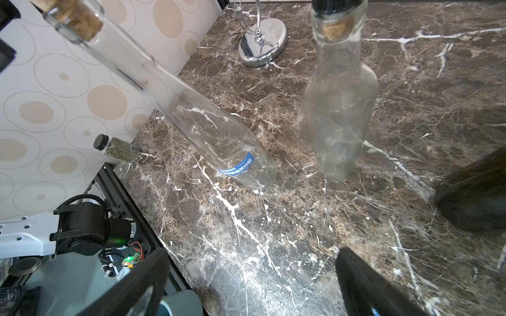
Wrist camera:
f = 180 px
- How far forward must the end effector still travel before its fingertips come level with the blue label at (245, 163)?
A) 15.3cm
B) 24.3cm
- A)
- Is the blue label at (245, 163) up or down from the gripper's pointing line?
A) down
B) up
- A)
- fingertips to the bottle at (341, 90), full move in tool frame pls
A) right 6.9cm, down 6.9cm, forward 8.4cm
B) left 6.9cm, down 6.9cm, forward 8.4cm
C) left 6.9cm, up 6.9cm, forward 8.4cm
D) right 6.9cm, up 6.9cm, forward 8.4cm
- D)
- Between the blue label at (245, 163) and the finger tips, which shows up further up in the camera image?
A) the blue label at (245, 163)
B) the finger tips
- A)
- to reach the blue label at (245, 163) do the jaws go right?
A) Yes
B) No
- B)
